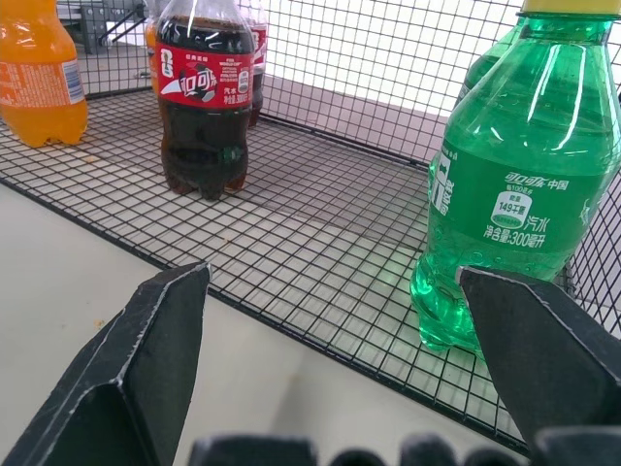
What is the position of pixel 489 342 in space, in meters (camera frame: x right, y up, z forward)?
(0.042, -0.025, 0.089)

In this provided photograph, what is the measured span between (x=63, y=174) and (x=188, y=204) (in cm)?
9.6

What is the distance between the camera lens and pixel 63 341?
162 millimetres

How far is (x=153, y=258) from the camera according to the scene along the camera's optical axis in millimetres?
211

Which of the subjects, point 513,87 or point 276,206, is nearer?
point 513,87

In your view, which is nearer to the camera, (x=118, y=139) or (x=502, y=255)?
(x=502, y=255)

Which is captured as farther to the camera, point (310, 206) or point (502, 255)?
point (310, 206)

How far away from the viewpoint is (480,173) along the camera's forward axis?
0.14 meters

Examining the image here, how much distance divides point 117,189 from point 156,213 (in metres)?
0.04

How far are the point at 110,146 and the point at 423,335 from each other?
0.966ft

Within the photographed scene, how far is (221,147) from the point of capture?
270mm

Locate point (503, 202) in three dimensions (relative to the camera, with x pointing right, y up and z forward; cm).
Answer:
(7.1, 1.1, 13.9)

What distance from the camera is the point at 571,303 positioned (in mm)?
73

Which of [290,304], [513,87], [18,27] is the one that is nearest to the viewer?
[513,87]

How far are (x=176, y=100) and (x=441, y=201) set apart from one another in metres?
0.18

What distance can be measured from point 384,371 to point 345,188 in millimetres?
182

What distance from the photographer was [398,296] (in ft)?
0.72

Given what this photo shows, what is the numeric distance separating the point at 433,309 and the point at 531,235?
0.06 meters

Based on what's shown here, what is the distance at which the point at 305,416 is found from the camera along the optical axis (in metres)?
0.15

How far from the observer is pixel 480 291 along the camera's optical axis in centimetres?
9.4

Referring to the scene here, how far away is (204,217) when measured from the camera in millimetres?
256

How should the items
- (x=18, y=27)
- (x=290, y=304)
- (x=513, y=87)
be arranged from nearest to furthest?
(x=513, y=87)
(x=290, y=304)
(x=18, y=27)

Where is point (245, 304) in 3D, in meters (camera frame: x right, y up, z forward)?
(-0.031, -0.036, 0.193)
